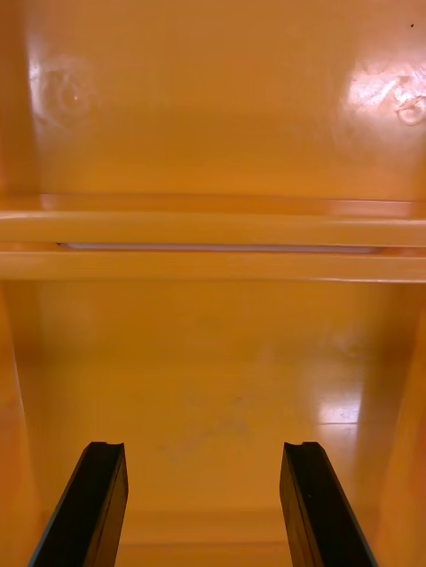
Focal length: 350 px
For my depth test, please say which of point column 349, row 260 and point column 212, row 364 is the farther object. point column 212, row 364
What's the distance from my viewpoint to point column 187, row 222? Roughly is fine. 17 centimeters
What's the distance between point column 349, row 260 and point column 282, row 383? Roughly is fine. 13 centimeters
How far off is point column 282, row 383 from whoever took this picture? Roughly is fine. 27 centimeters
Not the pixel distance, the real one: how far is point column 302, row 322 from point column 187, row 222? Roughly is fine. 13 centimeters
